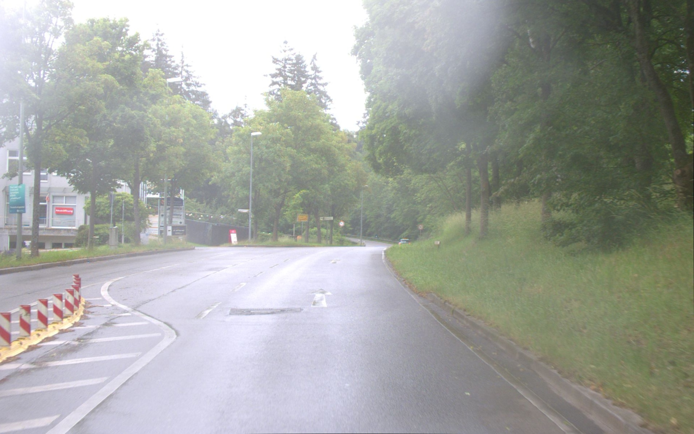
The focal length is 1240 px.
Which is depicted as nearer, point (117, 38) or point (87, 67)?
point (87, 67)

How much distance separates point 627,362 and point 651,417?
7.05 ft

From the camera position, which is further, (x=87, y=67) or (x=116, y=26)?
(x=116, y=26)

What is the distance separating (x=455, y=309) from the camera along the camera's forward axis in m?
18.4

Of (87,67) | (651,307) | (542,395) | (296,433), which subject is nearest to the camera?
(296,433)

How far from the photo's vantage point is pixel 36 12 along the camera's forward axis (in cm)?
3678

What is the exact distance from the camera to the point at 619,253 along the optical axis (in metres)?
21.8

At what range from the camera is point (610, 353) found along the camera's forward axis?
10489 millimetres

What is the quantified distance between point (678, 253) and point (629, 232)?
2784 mm

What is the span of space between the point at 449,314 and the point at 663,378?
9569mm

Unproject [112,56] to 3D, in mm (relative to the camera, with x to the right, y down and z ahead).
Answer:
(-7729, -5148, 41212)

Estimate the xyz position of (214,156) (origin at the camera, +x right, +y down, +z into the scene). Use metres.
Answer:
(-7.13, -3.07, 67.90)

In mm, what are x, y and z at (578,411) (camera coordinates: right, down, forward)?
(1805, 1526, 9557)

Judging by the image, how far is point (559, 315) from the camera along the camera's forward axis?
14731 mm

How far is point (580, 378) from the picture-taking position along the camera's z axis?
32.4ft

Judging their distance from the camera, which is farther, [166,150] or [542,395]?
[166,150]

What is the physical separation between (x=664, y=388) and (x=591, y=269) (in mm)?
10576

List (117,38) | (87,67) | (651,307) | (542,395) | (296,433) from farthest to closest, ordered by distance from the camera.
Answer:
(117,38) → (87,67) → (651,307) → (542,395) → (296,433)

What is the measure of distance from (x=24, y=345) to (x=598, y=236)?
37.5 feet

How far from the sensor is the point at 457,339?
15051 mm

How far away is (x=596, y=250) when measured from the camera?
880 inches

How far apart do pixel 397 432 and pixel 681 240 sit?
10867 millimetres

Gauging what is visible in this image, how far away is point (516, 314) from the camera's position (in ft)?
48.7
